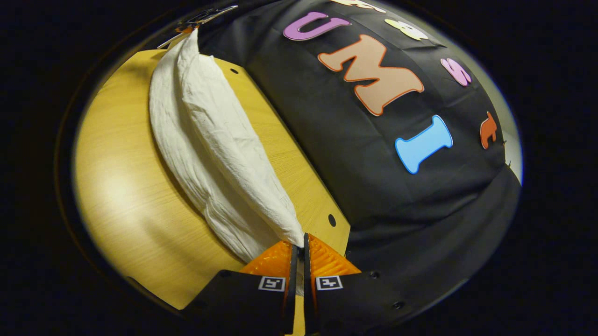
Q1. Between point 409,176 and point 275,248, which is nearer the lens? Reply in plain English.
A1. Looking at point 275,248 and point 409,176, what sits nearer the lens is point 275,248.

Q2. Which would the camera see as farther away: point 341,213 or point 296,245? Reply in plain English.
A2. Between point 341,213 and point 296,245, the one lying at greater depth is point 341,213.

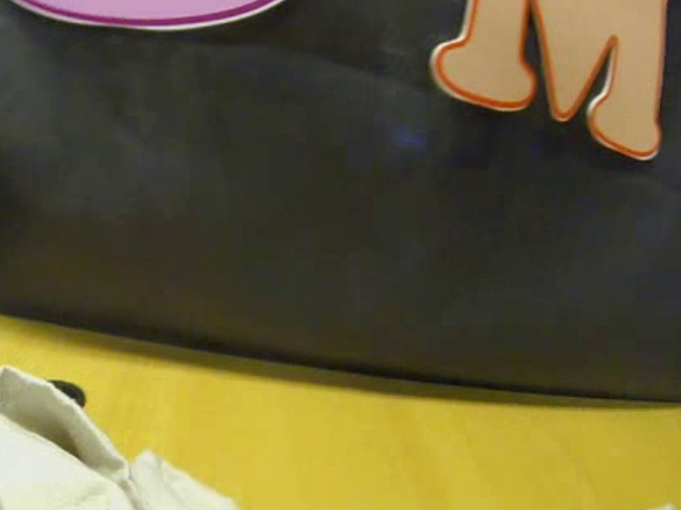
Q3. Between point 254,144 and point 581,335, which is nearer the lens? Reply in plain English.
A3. Looking at point 581,335 and point 254,144, what sits nearer the lens is point 254,144.

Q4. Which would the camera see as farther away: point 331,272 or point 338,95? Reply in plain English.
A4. Between point 331,272 and point 338,95, the one lying at greater depth is point 331,272.

